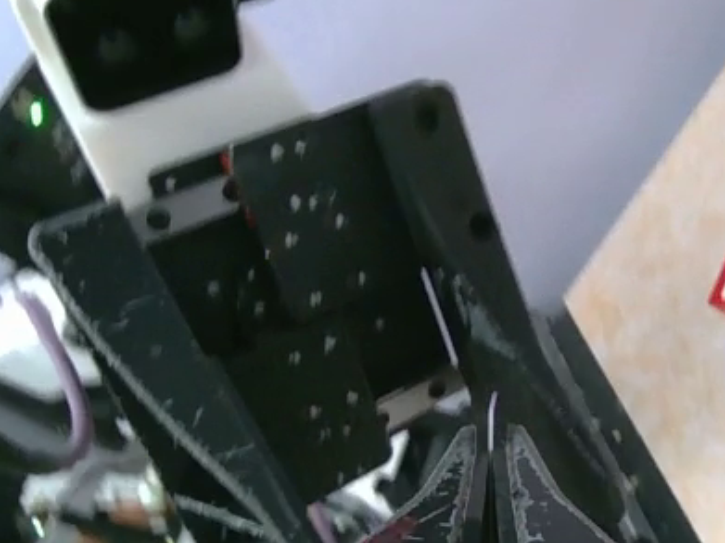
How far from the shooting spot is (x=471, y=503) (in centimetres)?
10.1

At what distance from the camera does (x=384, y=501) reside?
1.585 ft

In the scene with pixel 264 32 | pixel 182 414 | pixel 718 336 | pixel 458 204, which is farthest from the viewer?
pixel 264 32

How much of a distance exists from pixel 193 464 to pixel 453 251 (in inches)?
3.36

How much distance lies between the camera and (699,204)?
61.0 cm

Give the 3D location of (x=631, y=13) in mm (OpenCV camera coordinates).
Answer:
(242, -232, 705)

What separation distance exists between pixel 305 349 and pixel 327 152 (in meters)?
0.052

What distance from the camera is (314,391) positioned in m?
0.222

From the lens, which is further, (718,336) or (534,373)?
(718,336)

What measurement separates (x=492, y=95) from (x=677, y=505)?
41.1 cm

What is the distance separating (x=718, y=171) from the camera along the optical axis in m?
0.604

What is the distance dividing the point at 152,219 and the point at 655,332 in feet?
1.533

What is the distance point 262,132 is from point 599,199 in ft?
2.037

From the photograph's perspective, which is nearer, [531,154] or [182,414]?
[182,414]

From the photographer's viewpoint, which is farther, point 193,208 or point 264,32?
point 264,32

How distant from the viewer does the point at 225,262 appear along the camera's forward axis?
219 millimetres

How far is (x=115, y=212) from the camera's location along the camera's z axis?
196 mm

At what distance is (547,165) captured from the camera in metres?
0.763

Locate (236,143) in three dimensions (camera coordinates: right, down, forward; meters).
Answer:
(-0.030, -0.031, 0.212)

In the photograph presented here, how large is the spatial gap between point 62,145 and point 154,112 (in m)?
0.062

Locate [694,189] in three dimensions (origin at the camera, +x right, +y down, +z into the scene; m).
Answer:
(0.272, -0.068, 0.627)

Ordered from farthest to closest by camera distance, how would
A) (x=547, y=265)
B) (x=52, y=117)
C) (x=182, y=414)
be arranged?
(x=547, y=265) > (x=52, y=117) > (x=182, y=414)

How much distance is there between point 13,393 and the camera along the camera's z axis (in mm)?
533
